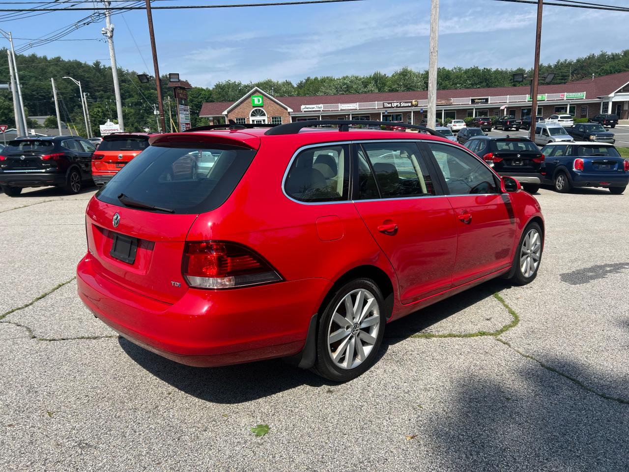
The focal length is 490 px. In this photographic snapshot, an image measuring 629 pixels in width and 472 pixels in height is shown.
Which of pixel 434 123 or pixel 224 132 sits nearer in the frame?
pixel 224 132

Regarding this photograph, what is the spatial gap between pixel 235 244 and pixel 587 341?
321 centimetres

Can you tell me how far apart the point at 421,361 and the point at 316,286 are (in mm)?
1270

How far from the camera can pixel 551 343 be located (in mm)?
4137

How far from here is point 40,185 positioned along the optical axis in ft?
44.3

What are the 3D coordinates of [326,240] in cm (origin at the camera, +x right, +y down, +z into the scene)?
(7, 3, 312)

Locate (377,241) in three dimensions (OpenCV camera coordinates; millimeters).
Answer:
(442, 36, 3467)

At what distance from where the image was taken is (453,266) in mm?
4281

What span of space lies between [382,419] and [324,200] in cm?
142

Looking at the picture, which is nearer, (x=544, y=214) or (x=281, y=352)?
(x=281, y=352)

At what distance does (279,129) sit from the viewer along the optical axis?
3398 mm

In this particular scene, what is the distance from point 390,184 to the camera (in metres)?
3.77

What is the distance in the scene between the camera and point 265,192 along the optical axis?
9.64ft

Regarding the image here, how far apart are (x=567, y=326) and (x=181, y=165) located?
3655 mm

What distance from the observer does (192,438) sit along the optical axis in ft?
9.36

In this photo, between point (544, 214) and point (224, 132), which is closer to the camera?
point (224, 132)

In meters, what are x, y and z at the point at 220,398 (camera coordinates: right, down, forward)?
(-0.63, 1.09, 3.30)

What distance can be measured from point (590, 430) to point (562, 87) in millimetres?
77502

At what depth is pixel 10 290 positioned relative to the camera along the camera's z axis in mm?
5449

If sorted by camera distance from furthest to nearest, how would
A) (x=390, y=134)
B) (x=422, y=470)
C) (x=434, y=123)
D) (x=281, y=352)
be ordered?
(x=434, y=123)
(x=390, y=134)
(x=281, y=352)
(x=422, y=470)

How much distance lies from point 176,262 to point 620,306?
449 cm

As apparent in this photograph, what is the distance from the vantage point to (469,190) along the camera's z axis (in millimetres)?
4527

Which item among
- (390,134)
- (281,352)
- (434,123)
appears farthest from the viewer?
(434,123)
